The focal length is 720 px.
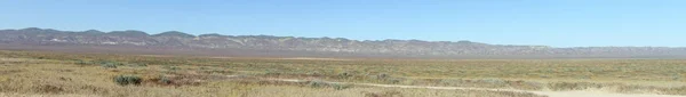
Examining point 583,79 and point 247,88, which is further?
point 583,79

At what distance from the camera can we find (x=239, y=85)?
89.2 feet

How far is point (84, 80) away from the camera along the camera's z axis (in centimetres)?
2672

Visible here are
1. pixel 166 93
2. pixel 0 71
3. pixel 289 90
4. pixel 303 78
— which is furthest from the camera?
pixel 303 78

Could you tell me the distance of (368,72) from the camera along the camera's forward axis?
5938cm

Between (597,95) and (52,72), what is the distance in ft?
79.2

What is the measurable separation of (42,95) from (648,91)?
73.9ft

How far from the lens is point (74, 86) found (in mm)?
20672

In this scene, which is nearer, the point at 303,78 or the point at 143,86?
the point at 143,86

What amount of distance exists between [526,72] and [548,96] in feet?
127

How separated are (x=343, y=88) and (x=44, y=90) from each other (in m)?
11.2

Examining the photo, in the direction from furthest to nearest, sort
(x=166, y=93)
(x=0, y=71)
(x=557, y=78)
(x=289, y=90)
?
(x=557, y=78), (x=0, y=71), (x=289, y=90), (x=166, y=93)

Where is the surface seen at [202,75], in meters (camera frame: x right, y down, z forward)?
(-7.46, 1.46, 38.53)

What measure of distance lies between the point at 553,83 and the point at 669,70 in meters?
36.4

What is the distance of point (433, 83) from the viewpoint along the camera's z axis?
3622cm

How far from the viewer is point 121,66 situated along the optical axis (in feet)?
173

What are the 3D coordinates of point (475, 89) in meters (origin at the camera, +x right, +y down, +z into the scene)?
(5.38, 1.68, 29.47)

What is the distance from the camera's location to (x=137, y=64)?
6388 cm

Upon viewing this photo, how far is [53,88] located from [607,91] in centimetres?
2088

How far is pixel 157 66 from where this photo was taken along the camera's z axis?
58.3m

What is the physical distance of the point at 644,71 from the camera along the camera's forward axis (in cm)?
6338

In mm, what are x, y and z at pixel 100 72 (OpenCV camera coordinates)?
(-12590, 1244, 37500)

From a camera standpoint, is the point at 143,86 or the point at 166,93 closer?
the point at 166,93
